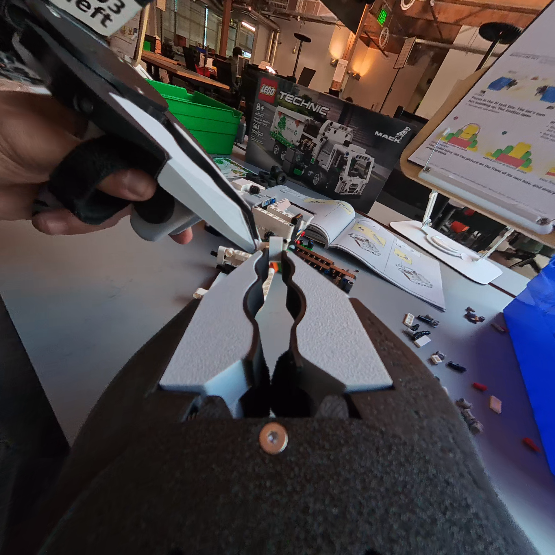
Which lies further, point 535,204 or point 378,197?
point 378,197

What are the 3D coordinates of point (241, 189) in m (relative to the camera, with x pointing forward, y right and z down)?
(0.292, -0.045, -0.110)

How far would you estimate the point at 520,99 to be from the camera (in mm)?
399

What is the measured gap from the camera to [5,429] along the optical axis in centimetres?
23.0

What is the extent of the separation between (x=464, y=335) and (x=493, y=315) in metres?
0.11

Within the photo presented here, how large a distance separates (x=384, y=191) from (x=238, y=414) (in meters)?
1.49

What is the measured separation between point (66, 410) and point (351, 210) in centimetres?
49.2

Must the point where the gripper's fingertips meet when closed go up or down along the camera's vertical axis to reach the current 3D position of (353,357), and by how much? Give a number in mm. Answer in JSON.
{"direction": "down", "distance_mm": 40}

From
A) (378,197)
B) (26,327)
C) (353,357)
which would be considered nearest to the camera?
(353,357)

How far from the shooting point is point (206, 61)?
456.8 centimetres

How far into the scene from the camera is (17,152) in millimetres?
118

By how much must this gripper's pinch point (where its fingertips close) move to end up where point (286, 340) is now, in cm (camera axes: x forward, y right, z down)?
(6.5, 0.9, 7.4)

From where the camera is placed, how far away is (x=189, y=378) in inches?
2.57

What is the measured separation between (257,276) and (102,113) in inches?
3.91

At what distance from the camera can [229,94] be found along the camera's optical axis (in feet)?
12.85

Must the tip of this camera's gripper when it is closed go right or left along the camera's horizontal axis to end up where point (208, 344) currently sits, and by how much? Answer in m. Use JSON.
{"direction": "left", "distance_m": 0.022}

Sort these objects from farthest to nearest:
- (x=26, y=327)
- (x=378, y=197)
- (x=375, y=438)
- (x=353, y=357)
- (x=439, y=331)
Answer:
(x=378, y=197)
(x=439, y=331)
(x=26, y=327)
(x=353, y=357)
(x=375, y=438)

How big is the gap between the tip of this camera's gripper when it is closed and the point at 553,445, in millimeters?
287

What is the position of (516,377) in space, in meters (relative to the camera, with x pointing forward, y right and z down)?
(0.266, 0.273, 0.114)

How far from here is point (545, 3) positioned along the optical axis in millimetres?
3934

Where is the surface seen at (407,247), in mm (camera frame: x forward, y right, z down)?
(468, 261, -61)

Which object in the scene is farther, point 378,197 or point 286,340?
point 378,197

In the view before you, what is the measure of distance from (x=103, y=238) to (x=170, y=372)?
253 millimetres

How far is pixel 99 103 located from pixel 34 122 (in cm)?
4.8

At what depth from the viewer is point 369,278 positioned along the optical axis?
0.34 m

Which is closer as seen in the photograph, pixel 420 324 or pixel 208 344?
pixel 208 344

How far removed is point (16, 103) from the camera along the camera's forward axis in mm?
118
